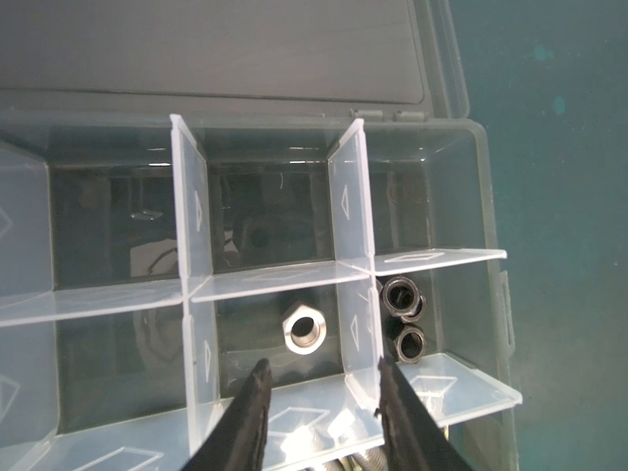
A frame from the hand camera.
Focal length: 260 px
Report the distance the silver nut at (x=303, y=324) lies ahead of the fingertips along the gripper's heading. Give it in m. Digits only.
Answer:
0.050
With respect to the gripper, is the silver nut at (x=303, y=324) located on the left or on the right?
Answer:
left
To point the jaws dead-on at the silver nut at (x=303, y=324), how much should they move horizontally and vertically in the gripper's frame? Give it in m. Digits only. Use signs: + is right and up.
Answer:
-0.010, -0.026
